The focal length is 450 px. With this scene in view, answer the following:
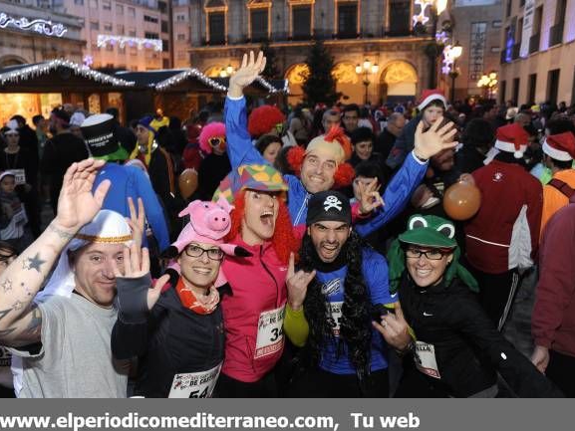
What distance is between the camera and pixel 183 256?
91.8 inches

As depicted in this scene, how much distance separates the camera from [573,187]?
13.2 ft

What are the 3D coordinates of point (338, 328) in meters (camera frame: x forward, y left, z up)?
(2.69, -0.30, -0.68)

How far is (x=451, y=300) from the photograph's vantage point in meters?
2.48

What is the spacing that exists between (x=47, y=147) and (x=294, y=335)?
18.5 feet

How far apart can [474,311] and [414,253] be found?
1.47 feet

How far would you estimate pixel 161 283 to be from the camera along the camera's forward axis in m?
1.98

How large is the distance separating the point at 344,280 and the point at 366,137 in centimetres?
330

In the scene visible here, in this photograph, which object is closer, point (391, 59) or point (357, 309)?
point (357, 309)

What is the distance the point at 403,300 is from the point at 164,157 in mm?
4029

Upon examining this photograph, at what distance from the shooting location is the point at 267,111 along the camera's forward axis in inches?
225

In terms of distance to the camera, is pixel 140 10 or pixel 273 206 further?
pixel 140 10

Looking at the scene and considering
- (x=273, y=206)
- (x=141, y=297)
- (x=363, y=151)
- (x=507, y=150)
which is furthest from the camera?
(x=363, y=151)

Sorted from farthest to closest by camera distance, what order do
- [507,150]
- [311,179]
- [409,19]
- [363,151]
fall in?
[409,19] → [363,151] → [507,150] → [311,179]

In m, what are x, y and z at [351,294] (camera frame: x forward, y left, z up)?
(2.65, -0.38, -0.46)

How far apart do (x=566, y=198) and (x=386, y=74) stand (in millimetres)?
37620

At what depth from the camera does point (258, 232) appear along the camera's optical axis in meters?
2.67

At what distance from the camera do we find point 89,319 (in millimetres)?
1888

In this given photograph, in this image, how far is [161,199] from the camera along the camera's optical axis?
18.9 ft

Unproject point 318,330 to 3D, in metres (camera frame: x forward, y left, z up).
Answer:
(2.64, -0.18, -0.68)

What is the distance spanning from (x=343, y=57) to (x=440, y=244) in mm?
39071

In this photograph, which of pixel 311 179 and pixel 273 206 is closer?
pixel 273 206

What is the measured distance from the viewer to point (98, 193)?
5.97 ft
